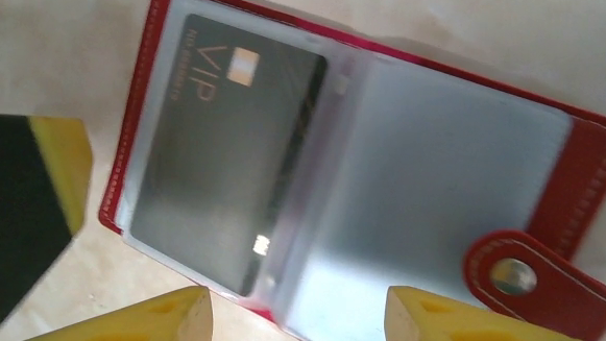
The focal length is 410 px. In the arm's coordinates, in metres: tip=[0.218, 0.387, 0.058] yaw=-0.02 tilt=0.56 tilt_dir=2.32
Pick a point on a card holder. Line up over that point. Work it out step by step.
Card holder: at (431, 178)
Going straight down, the gripper lands at: (348, 255)
Gap right in the picture ≈ 0.025 m
Gap up in the picture ≈ 0.026 m
Picture right, in the arm's axes = (cos(yaw), sin(yaw)) = (cos(-0.02), sin(-0.02)) = (1.000, -0.020)
Picture up, in the arm's axes = (-sin(yaw), cos(yaw)) = (0.020, 1.000)
Move = gap right × picture right + gap up × picture up = 0.025 × (1.000, -0.020) + 0.026 × (0.020, 1.000) = (0.026, 0.025) m
Target = tip + move = (0.218, 0.387) + (0.026, 0.025) = (0.244, 0.412) m
Length of the move = √(0.026² + 0.025²) = 0.036 m
Lined up already (within 0.02 m)? 0.036 ≥ 0.02, so no
